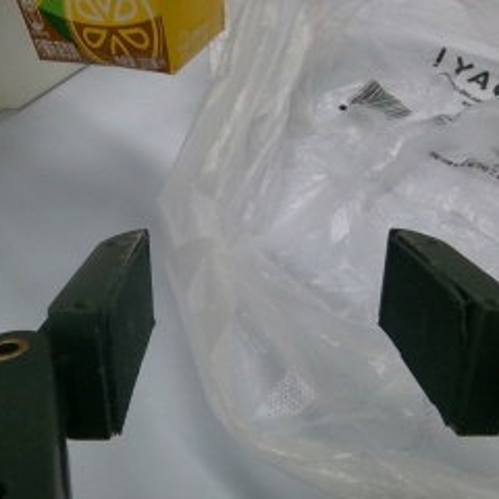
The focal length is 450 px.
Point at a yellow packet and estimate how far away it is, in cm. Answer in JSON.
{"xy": [146, 36], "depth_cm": 14.7}
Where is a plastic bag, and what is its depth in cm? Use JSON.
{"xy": [379, 125], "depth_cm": 24.9}
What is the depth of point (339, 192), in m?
0.223
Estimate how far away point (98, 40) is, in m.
0.155
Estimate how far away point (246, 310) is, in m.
0.194
